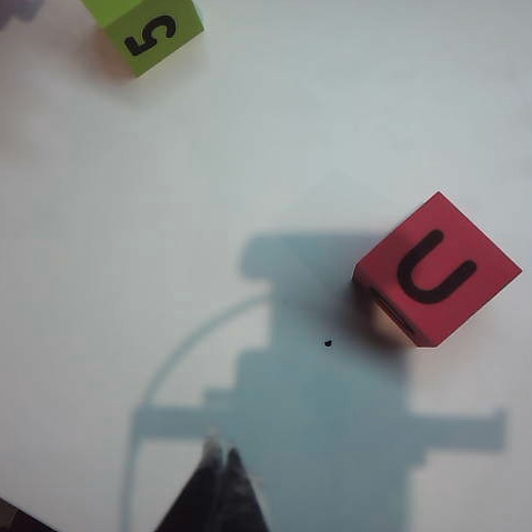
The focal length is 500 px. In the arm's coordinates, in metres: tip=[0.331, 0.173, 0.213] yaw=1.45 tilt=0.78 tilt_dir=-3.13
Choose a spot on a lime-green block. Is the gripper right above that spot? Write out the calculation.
Lime-green block: pixel (143, 26)
Where the gripper would land: (297, 406)
Gap right in the image ≈ -0.084 m
Gap up in the image ≈ 0.204 m
Image right, in the arm's axes = (cos(yaw), sin(yaw)) = (cos(1.45), sin(1.45)) = (0.121, 0.993)
Image up, in the arm's axes = (-sin(yaw), cos(yaw)) = (-0.993, 0.121)
Move = gap right · image right + gap up · image up = -0.084 · (0.121, 0.993) + 0.204 · (-0.993, 0.121) = (-0.213, -0.059) m
Goal = tip + move = (0.331, 0.173) + (-0.213, -0.059) = (0.118, 0.114) m
Length of the move = √((-0.213)² + (-0.059)²) = 0.221 m
Lined up (within 0.02 m)? 0.221 ≥ 0.02, so no
